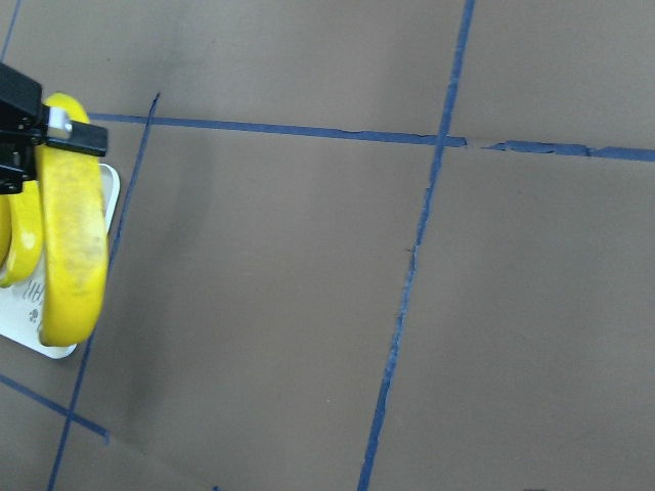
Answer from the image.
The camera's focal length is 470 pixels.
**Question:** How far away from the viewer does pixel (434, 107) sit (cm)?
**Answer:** 46.7

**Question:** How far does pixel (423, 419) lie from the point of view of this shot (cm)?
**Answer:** 42.4

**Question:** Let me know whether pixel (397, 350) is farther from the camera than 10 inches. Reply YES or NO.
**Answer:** YES.

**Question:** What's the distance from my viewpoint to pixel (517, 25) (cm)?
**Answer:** 44.5

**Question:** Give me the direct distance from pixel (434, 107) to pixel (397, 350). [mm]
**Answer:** 239

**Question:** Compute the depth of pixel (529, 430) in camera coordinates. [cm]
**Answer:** 38.7

